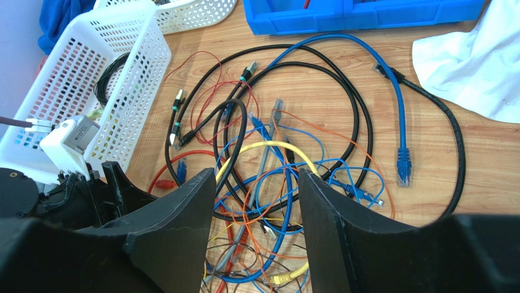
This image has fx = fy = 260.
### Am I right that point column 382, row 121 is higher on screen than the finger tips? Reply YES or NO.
YES

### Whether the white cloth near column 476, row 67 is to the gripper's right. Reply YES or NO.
YES

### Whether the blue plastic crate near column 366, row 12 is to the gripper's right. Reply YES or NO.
YES

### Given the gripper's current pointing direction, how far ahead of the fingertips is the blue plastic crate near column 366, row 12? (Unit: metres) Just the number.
0.272

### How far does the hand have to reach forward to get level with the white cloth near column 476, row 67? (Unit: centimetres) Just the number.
15.9

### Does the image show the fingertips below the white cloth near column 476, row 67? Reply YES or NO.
YES

